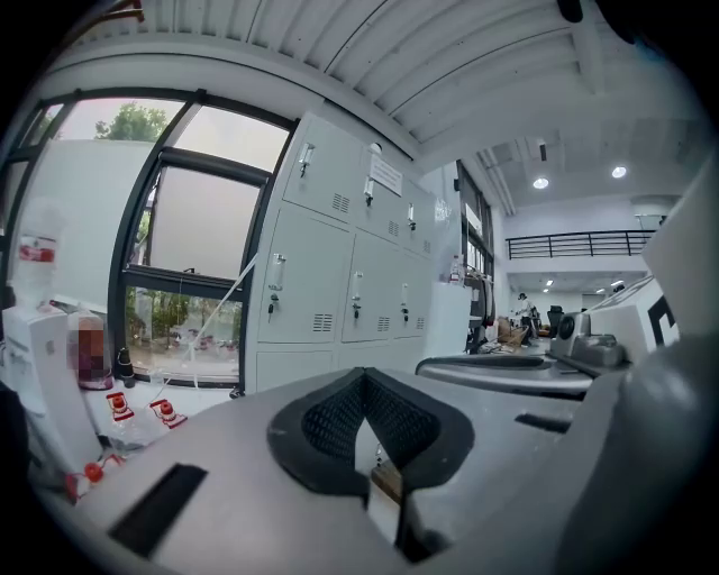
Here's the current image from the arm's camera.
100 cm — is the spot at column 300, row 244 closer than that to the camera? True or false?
true

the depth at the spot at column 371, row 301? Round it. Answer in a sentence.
From where the picture was taken, the spot at column 371, row 301 is about 70 cm away.

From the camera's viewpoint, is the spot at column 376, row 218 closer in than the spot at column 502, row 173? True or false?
true

